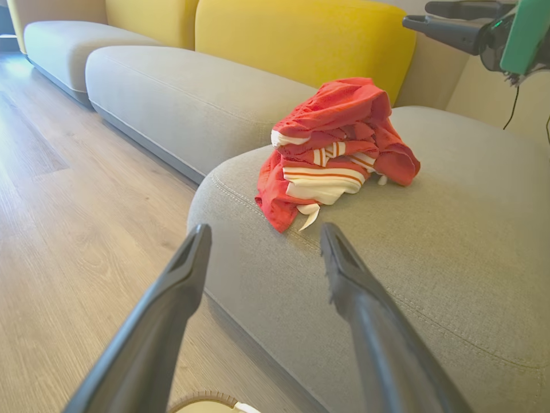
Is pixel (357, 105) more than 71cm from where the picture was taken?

No.

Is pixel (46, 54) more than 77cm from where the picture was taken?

Yes.

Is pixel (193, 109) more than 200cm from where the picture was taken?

No.

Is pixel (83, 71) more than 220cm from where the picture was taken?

No.

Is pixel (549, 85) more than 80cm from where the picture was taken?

Yes.

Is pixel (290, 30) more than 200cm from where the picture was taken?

No.

